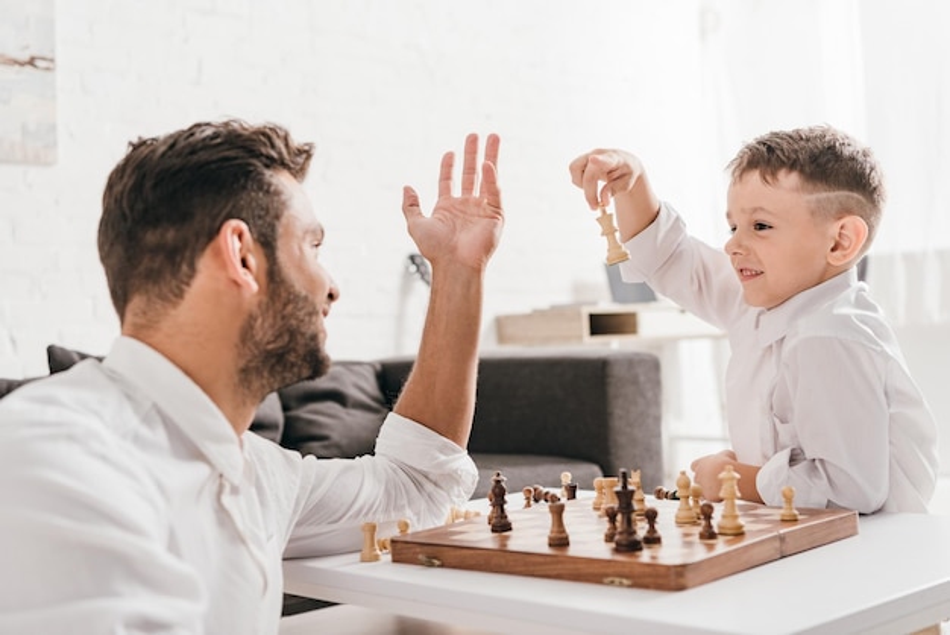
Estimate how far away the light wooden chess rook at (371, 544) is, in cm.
142.1
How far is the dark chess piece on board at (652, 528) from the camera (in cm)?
125.6
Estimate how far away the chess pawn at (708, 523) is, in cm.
128.1
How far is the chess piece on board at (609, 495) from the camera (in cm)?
162.7
